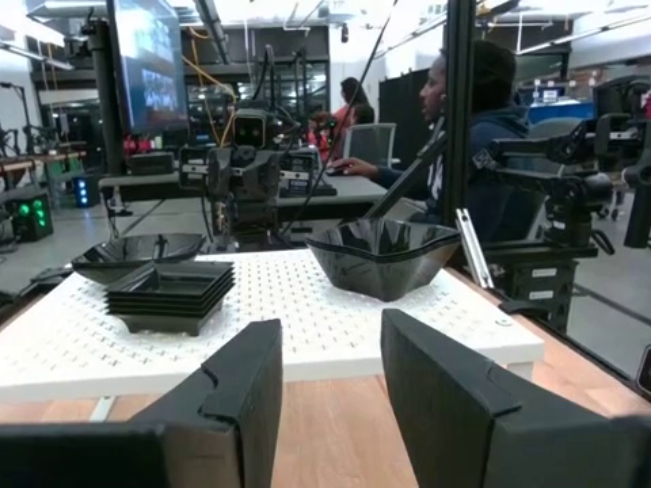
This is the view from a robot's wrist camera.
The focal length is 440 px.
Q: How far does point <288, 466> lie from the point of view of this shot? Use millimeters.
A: 342 millimeters.
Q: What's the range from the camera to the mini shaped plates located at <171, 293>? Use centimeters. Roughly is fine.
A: 25 centimeters.
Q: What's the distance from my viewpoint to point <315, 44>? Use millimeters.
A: 4087 millimeters.
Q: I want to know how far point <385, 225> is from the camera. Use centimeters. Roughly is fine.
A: 37 centimeters.
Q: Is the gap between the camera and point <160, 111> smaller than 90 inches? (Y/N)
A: Y.
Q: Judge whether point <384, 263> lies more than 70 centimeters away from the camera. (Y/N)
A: N.
